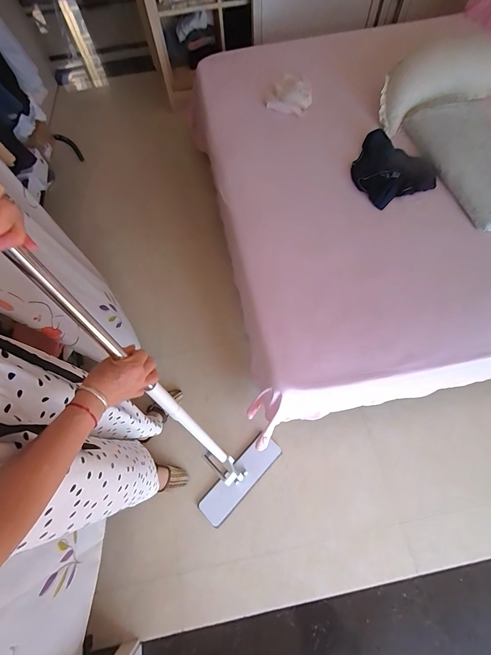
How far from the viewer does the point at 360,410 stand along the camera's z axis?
115.5 centimetres

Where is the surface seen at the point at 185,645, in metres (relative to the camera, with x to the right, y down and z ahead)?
(-0.192, 1.011, 0.913)

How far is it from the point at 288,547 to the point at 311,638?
236 millimetres

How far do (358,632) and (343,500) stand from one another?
362 mm

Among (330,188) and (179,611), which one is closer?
(179,611)

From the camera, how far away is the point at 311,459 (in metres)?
1.103

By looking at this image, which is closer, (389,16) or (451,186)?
(451,186)

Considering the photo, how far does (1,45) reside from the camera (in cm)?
105.7

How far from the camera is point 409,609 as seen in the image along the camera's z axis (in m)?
0.920

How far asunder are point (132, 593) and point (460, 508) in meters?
1.168

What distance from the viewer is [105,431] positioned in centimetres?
74.3

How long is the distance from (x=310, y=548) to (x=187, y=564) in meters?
0.422

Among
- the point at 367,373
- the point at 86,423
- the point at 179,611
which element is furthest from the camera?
the point at 179,611

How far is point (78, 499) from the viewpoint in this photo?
0.500 m

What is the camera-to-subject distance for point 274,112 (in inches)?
48.37

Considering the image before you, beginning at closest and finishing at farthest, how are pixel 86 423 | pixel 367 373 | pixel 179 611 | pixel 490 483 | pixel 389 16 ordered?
pixel 86 423
pixel 367 373
pixel 179 611
pixel 490 483
pixel 389 16

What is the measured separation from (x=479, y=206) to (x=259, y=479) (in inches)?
48.03

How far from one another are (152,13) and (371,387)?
90.23 inches

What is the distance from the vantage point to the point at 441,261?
1.086 m

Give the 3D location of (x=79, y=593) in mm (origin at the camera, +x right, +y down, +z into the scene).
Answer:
(-445, 714, 772)

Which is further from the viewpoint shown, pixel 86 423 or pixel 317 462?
pixel 317 462

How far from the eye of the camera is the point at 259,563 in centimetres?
97.2

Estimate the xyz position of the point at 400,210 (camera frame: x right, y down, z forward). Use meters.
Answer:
(0.572, -0.431, 1.058)
